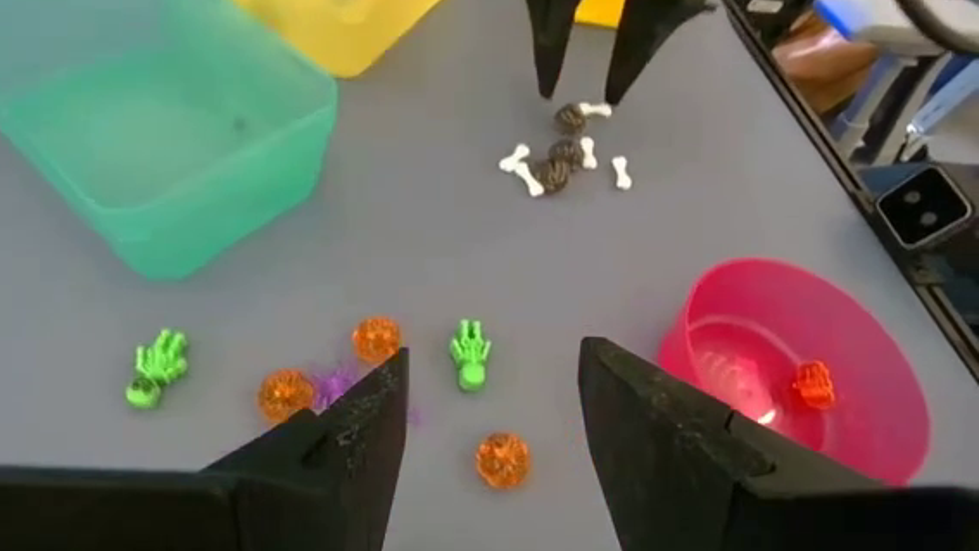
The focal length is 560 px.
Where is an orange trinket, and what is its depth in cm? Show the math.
Pixel: (501, 453)
Endpoints: (502, 434), (502, 489)
Size in pixels = 489 - 434 = 55 px
Actual size: about 2.3 cm
Distance from the camera = focal length * actual size / size in pixels = 560 * 2.3 / 55 = 23.4 cm
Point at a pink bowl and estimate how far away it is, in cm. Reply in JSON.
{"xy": [769, 318], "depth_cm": 30.4}
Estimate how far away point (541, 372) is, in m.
0.278
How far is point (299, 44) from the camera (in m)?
0.364
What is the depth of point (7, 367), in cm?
23.5
